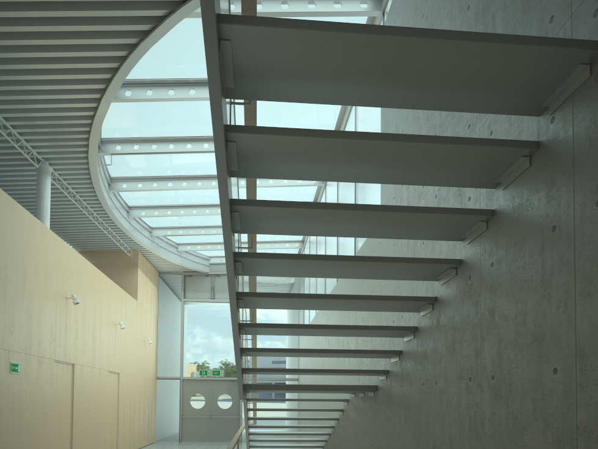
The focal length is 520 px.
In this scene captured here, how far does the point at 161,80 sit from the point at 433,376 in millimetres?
6107

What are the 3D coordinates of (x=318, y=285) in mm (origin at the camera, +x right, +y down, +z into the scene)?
(463, 1380, 12250)

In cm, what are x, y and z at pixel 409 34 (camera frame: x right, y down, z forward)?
(42, -69, 228)

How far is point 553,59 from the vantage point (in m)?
2.39

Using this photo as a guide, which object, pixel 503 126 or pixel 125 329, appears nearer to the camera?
pixel 503 126

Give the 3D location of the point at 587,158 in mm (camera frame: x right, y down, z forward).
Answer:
(1194, -258, 2321)

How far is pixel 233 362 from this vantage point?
17.0 meters

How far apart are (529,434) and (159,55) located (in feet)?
22.4

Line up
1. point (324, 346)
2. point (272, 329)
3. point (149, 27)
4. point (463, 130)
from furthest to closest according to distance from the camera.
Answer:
point (324, 346), point (149, 27), point (272, 329), point (463, 130)

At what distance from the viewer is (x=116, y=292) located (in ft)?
40.5

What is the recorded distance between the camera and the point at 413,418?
4235 mm

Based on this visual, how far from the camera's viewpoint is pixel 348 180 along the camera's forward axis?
3.10 metres

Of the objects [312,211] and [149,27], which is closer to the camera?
[312,211]

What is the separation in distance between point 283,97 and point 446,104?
76 centimetres

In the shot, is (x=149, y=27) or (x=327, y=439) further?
(x=327, y=439)

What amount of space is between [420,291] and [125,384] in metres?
10.4

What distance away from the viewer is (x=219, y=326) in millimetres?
17346

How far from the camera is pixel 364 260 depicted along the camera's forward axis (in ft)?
11.5

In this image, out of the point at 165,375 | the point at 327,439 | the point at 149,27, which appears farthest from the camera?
the point at 165,375

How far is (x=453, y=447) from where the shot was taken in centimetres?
330

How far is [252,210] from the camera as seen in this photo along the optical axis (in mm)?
3109

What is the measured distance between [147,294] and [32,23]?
10564 millimetres

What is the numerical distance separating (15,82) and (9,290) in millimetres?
2558
